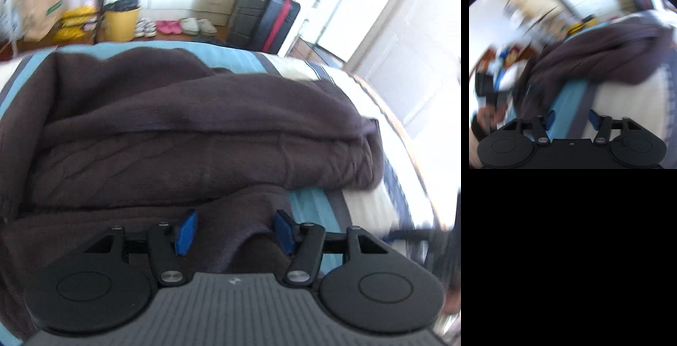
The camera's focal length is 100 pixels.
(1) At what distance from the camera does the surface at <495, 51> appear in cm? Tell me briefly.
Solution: 110.6 cm, roughly.
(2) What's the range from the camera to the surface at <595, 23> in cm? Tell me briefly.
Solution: I'd say 109.2 cm.
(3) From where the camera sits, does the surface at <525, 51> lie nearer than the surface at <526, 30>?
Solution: Yes.
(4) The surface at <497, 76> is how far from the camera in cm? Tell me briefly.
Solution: It's 67.1 cm away.
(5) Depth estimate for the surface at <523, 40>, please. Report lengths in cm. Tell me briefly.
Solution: It's roughly 153.8 cm from the lens.
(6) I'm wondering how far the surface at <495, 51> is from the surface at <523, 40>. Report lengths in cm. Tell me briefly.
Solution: Around 62.6 cm, point to point.
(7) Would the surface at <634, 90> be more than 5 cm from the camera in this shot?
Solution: Yes.
